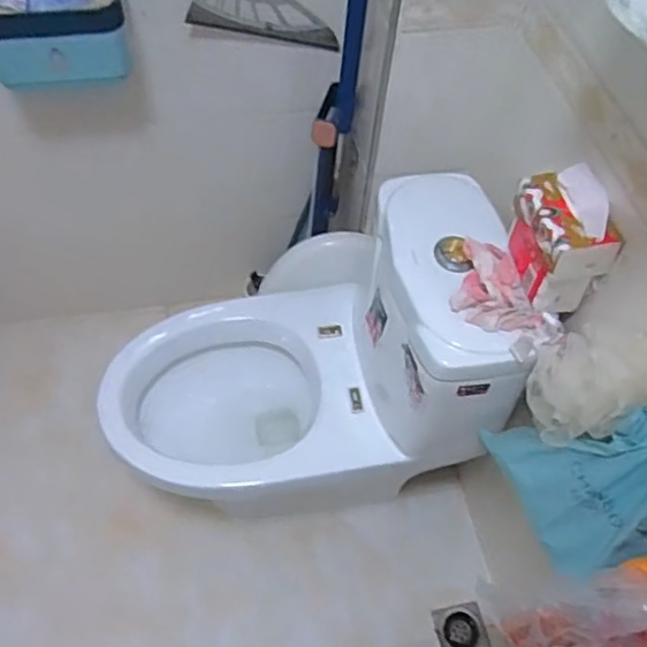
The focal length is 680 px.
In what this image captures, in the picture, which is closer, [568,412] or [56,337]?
[568,412]

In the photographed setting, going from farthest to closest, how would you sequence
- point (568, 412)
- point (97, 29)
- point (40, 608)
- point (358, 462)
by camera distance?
point (40, 608), point (358, 462), point (97, 29), point (568, 412)

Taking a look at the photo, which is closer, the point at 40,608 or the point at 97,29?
the point at 97,29

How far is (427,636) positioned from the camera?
1.444 m

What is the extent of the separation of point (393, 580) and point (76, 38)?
4.025 feet

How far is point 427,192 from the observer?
1143 millimetres

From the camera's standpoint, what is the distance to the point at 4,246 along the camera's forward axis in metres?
1.633

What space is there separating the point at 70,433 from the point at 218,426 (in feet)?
1.131

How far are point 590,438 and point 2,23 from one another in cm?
102.8

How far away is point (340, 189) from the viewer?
1.489 meters

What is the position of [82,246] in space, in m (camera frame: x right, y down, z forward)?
(-0.607, -0.193, 1.714)

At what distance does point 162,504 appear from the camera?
4.797 feet

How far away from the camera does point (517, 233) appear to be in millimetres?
1019

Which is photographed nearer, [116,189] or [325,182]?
[325,182]

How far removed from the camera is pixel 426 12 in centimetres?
102.7

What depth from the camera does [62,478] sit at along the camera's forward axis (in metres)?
1.469

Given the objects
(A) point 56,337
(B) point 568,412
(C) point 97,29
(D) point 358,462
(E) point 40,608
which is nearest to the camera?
(B) point 568,412

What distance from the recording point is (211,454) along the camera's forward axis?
4.679 ft

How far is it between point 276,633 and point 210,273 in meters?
0.924

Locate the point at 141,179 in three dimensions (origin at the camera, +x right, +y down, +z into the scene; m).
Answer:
(-0.444, -0.352, 1.658)

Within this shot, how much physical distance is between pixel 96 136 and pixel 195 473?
809 mm

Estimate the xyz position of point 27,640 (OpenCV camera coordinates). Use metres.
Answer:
(-0.583, 0.623, 1.338)

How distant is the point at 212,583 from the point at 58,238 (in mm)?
897
